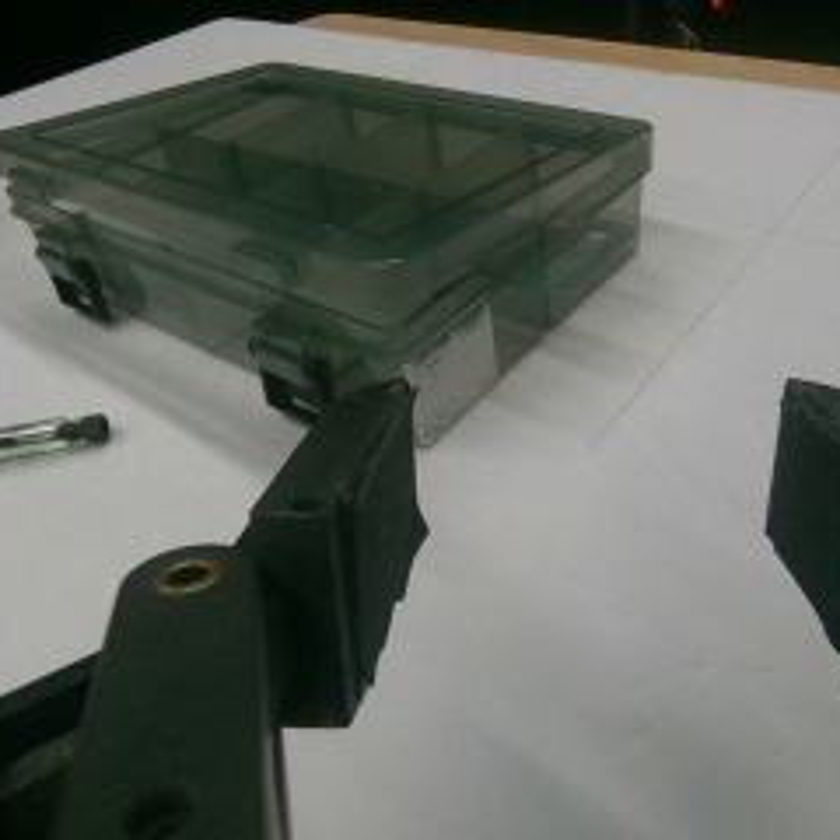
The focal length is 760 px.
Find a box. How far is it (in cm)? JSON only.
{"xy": [393, 236], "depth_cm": 18.4}
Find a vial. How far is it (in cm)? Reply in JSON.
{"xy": [54, 435], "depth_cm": 22.0}
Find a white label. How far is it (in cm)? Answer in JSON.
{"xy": [449, 369], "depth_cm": 20.6}
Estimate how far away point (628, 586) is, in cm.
17.5
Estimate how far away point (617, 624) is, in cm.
16.7
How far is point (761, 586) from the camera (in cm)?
17.2
